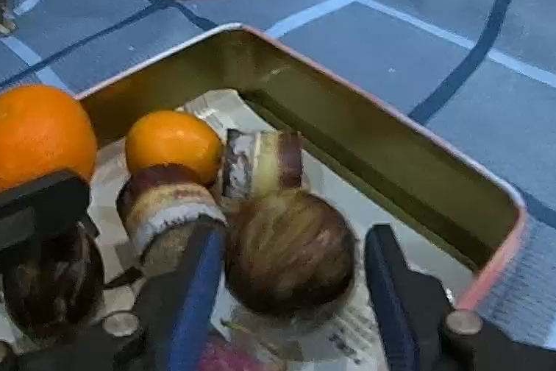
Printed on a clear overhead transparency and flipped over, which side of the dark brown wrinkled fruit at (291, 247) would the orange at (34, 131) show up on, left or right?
right

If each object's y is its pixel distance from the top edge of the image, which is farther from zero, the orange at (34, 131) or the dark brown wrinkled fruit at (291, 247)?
the dark brown wrinkled fruit

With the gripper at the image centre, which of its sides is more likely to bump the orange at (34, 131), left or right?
left

